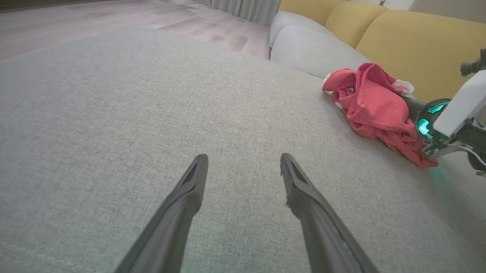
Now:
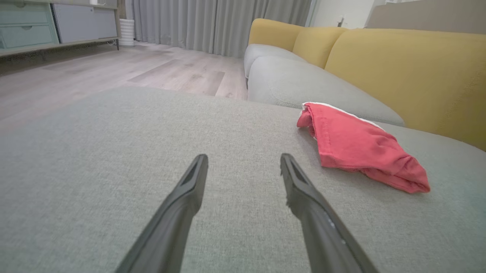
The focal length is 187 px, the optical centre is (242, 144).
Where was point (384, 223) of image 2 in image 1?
[390, 185]
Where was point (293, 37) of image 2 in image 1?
[328, 10]
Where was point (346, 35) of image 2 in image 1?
[386, 15]
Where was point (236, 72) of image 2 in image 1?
[260, 40]
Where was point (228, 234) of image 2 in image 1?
[243, 162]
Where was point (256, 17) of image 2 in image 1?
out of view
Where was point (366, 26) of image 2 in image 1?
[410, 9]
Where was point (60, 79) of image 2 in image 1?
[83, 20]
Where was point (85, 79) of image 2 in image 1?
[107, 24]
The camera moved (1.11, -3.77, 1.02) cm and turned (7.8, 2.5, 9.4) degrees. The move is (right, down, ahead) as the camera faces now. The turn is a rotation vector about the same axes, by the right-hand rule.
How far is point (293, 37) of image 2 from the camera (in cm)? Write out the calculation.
Same point in image 1: (328, 10)
Lens distortion: too large to triangulate
Depth by eye ≈ 245.6 cm
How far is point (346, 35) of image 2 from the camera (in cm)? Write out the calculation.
Same point in image 1: (386, 15)
Lens distortion: too large to triangulate
Depth by eye ≈ 130.9 cm
